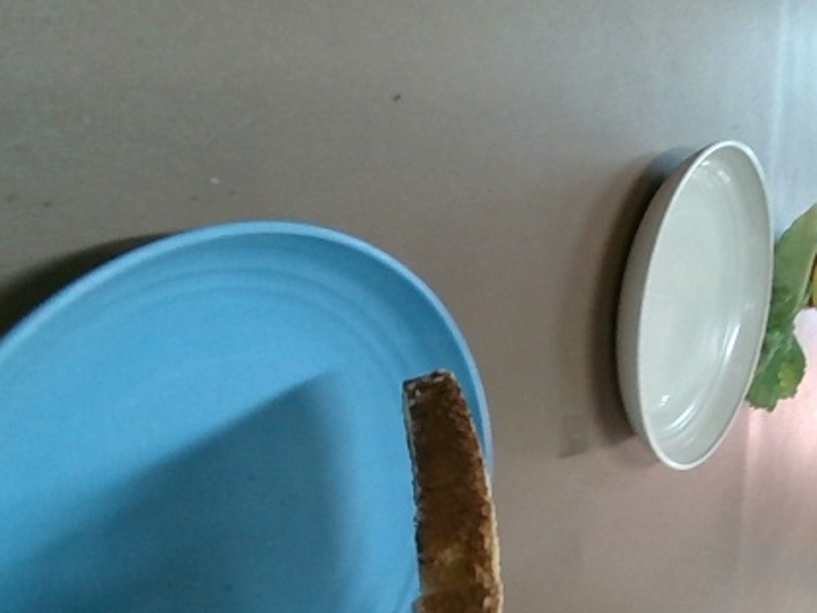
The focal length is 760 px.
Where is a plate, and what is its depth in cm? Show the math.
Pixel: (696, 290)
Edges: (667, 463), (720, 144)
Apparent size = √((720 − 667)² + (463 − 144)²) = 323 px
Real size ≈ 19.4 cm
Distance from the camera = focal length × real size / apparent size = 760 × 19.4 / 323 = 45.6 cm
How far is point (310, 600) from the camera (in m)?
0.264
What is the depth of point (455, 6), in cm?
27.9
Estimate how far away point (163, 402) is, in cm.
21.0
